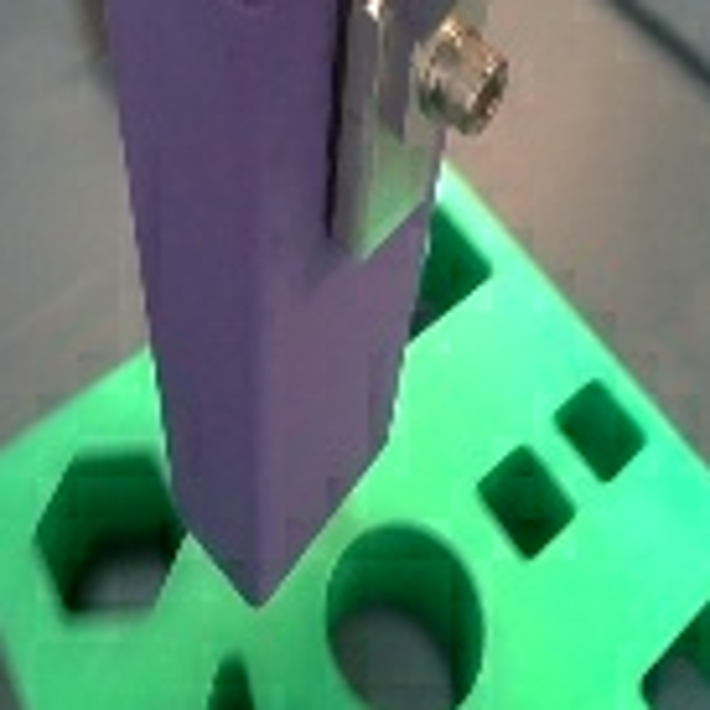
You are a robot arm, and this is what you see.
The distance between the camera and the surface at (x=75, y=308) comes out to 14.7 inches.
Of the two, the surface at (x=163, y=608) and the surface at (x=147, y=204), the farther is the surface at (x=163, y=608).
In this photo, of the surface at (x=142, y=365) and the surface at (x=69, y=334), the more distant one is the surface at (x=69, y=334).
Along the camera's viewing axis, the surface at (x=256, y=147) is 5.2 inches out.
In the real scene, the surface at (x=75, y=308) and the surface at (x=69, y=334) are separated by 0.5 inches, point to point.
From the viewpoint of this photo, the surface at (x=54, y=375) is 14.0 inches away.
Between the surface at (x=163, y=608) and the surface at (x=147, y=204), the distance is 5.4 inches.
